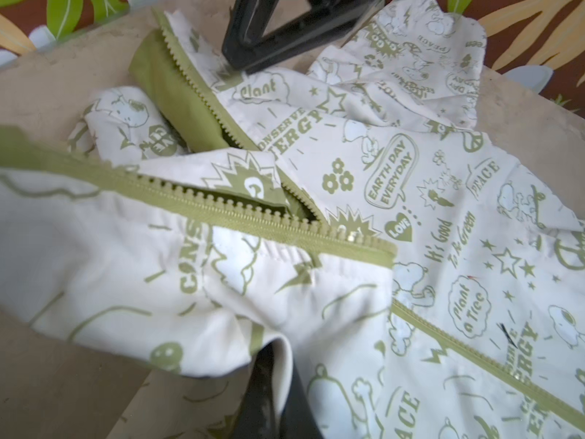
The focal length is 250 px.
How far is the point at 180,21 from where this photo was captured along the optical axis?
172 mm

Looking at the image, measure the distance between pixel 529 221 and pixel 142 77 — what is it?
0.39m

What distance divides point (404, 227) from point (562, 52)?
47.1 centimetres

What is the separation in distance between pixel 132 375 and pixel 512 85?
59.6cm

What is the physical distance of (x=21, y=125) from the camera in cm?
18.7

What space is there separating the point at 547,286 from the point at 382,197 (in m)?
0.16

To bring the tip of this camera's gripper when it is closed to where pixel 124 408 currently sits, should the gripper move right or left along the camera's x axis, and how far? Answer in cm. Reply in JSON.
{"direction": "left", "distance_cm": 8.8}

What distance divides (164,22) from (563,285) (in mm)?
386

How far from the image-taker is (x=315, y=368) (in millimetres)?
94

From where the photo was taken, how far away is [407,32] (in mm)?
406

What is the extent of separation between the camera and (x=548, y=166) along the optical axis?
33.8 cm

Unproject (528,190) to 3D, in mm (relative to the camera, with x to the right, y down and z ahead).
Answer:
(251, -29, 285)

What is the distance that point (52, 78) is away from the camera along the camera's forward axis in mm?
214

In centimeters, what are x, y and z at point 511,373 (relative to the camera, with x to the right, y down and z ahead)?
(16.1, 10.7, 19.7)

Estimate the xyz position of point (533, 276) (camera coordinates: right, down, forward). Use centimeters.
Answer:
(21.2, 4.7, 23.7)

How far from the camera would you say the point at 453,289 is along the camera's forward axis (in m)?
0.21

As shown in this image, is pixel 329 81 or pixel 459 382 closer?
pixel 459 382

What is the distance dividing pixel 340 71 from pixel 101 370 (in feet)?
1.04

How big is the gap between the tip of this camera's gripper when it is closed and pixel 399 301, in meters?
0.14

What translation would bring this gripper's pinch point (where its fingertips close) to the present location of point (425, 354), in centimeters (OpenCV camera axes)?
(10.3, 4.1, 9.1)

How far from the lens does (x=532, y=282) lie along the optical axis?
0.23 meters

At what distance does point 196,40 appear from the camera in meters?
0.17

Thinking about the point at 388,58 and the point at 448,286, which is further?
the point at 388,58

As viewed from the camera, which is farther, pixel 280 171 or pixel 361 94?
pixel 361 94

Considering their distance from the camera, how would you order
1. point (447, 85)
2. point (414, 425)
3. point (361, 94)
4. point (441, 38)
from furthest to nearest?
1. point (441, 38)
2. point (447, 85)
3. point (361, 94)
4. point (414, 425)

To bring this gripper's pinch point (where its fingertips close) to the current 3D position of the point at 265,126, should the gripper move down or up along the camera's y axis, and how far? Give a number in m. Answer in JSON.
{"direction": "up", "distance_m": 0.114}

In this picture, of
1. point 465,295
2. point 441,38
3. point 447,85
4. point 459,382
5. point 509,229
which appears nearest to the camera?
point 459,382
